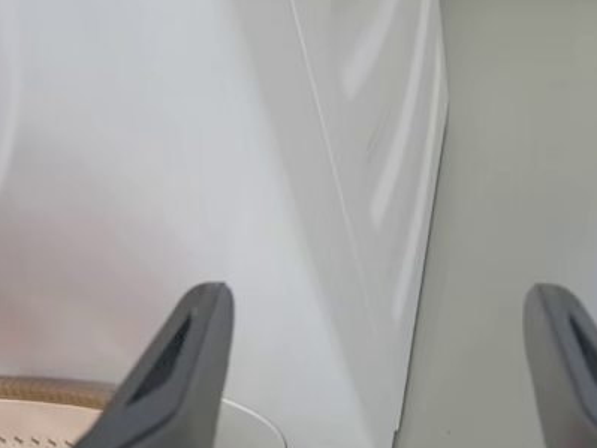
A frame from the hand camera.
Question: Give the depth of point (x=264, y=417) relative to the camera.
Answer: 17.1 inches.

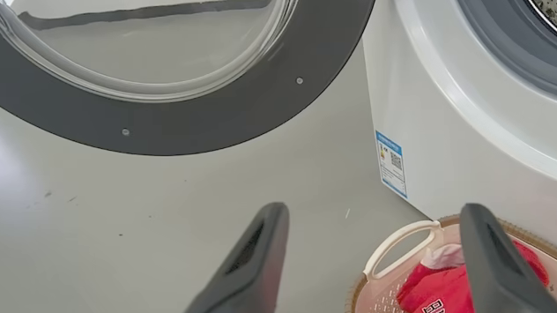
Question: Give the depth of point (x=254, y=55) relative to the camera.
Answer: 19.3 inches.

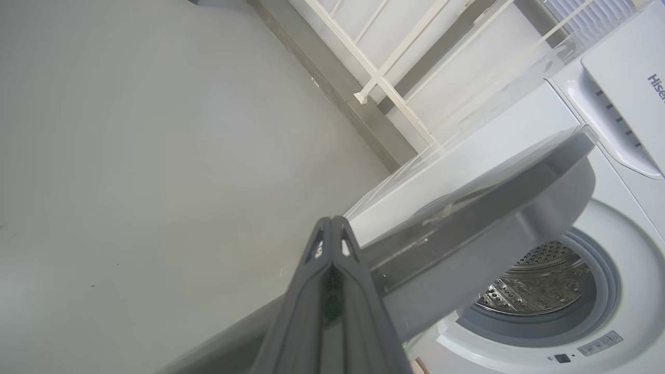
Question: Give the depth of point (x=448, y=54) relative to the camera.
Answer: 41.5 inches.

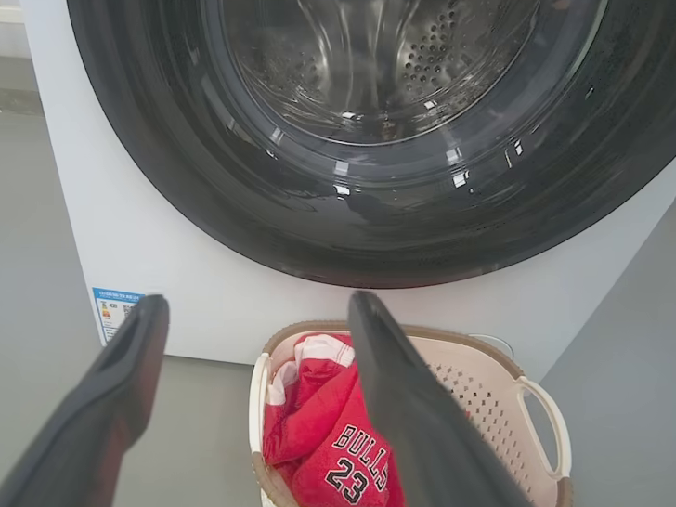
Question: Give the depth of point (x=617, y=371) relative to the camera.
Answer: 30.1 inches.

